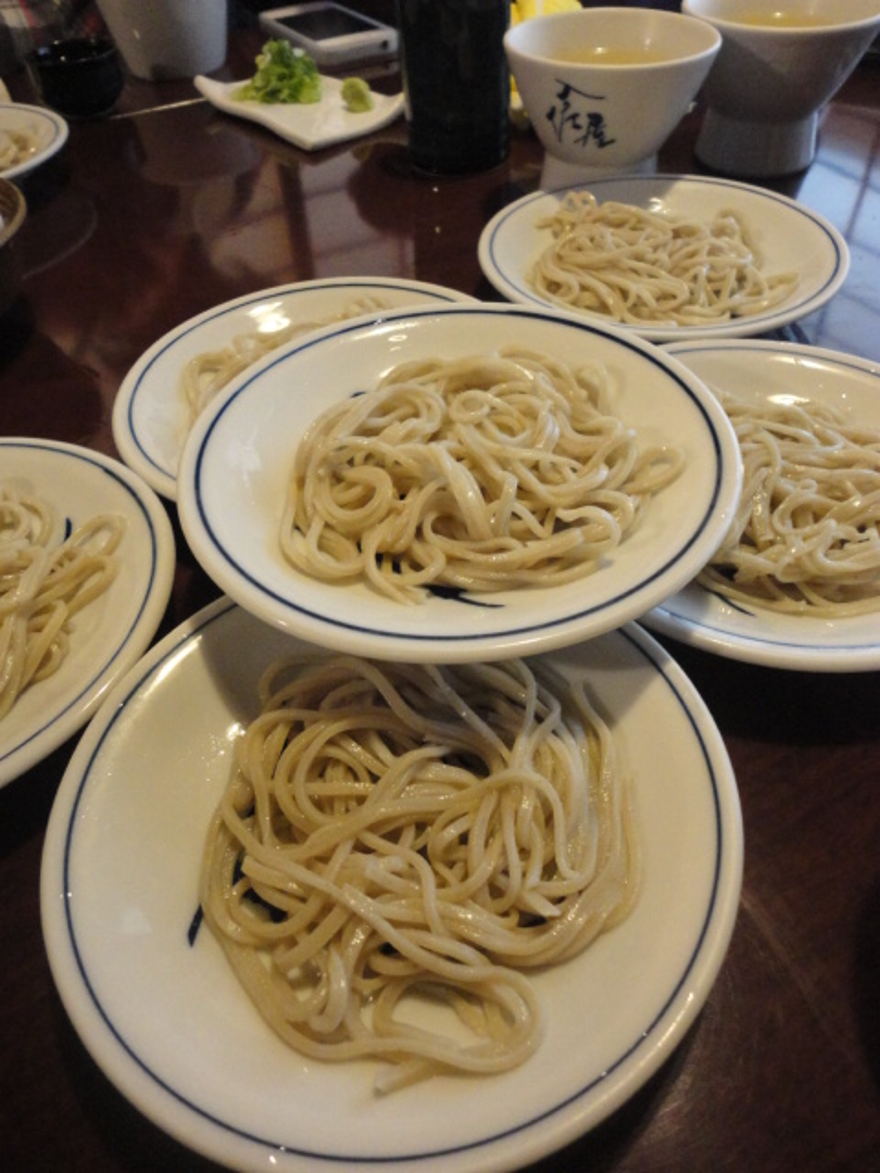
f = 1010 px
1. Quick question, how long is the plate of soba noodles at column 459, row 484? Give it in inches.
6.2 in
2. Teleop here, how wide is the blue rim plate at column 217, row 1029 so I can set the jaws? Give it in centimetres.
15.4 cm
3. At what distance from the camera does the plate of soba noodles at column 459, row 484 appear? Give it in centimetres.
28.3 cm
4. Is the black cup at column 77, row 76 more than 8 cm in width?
no
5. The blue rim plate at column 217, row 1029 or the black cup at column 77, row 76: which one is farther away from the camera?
the black cup
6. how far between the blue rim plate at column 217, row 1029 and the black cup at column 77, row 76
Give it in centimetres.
65.6 cm
